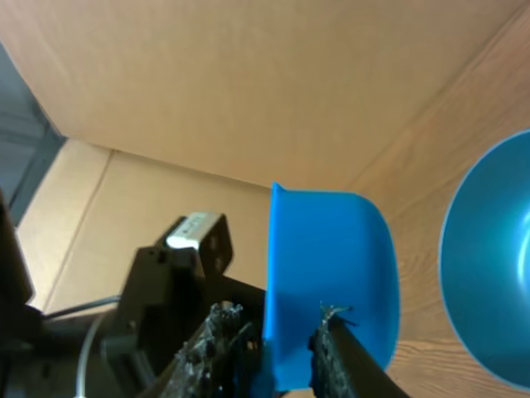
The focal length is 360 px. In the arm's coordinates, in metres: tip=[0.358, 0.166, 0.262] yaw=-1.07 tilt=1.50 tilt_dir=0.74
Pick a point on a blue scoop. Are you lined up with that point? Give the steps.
Blue scoop: pixel (332, 269)
Spot straight below the gripper: right of the picture
Gap right in the picture ≈ -0.003 m
Gap up in the picture ≈ 0.028 m
Picture right, in the arm's axes = (cos(yaw), sin(yaw)) = (cos(-1.07), sin(-1.07)) = (0.480, -0.877)
Picture up, in the arm's axes = (-sin(yaw), cos(yaw)) = (0.877, 0.480)
Move = gap right × picture right + gap up × picture up = -0.003 × (0.480, -0.877) + 0.028 × (0.877, 0.480) = (0.023, 0.016) m
Goal = tip + move = (0.358, 0.166) + (0.023, 0.016) = (0.381, 0.182) m
Length of the move = √(0.023² + 0.016²) = 0.028 m
Lined up (within 0.02 m)? 0.028 ≥ 0.02, so no
